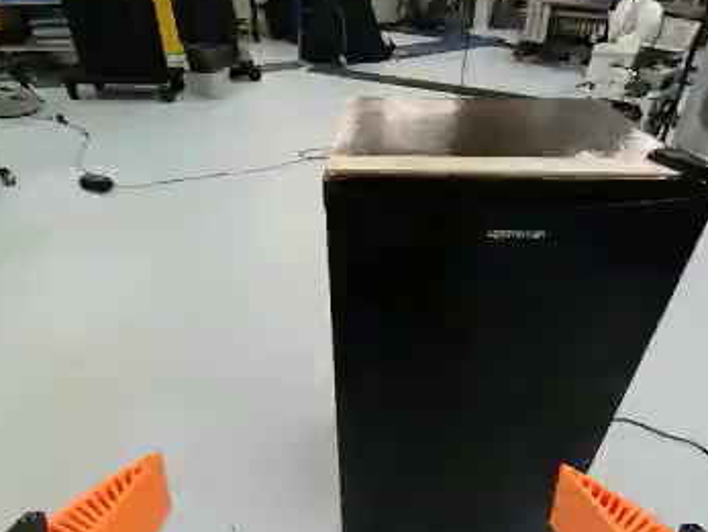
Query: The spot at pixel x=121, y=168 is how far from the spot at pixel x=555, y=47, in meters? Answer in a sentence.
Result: The distance separating the spot at pixel x=555, y=47 and the spot at pixel x=121, y=168 is roughly 5.11 m.
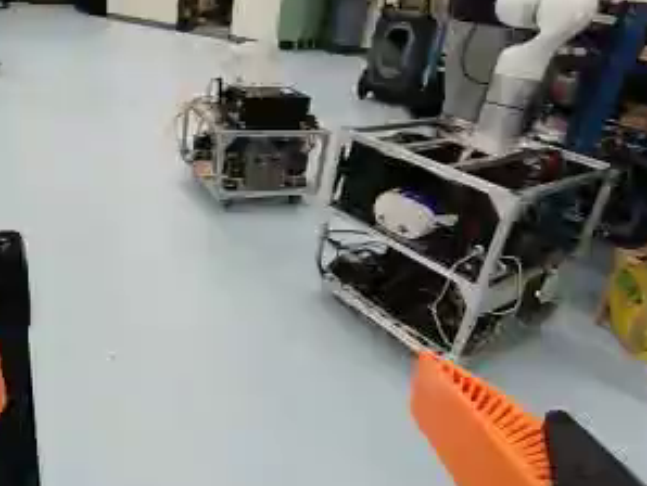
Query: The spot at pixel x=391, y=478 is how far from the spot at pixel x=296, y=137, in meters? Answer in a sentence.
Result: The distance separating the spot at pixel x=296, y=137 and the spot at pixel x=391, y=478 is roughly 1.42 m.
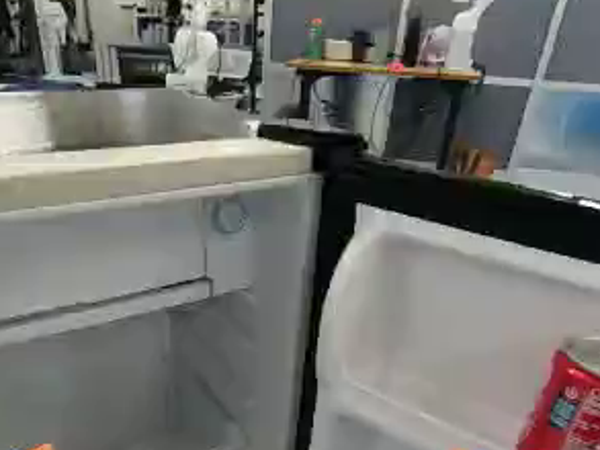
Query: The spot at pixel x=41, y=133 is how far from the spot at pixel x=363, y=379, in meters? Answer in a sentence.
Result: The distance separating the spot at pixel x=363, y=379 and the spot at pixel x=41, y=133 is roughly 0.32 m.
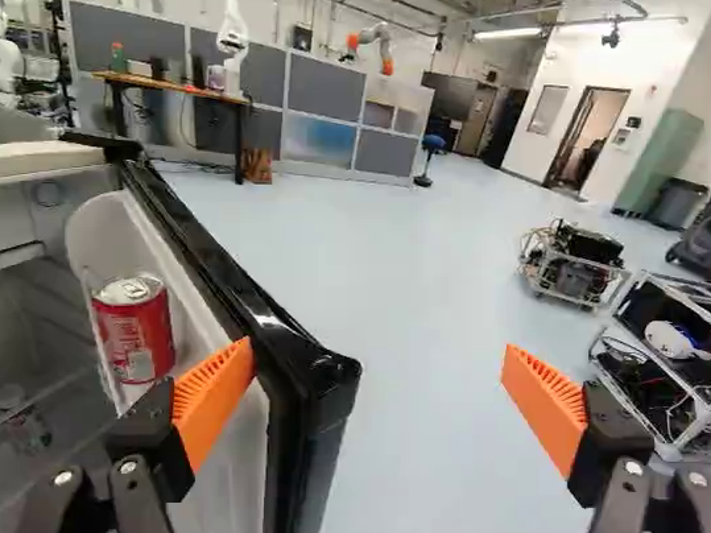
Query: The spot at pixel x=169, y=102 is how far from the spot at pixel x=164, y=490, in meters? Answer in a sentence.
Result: The distance separating the spot at pixel x=164, y=490 and the spot at pixel x=169, y=102 is roughly 3.67 m.
